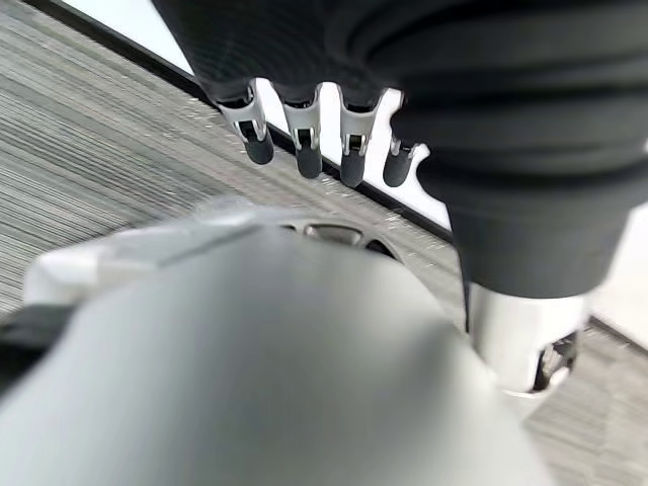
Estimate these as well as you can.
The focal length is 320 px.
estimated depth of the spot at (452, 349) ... 124 mm
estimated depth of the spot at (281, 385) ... 102 mm
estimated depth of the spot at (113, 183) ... 519 mm
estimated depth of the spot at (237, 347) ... 85 mm
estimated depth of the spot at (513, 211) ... 61 mm
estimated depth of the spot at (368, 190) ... 684 mm
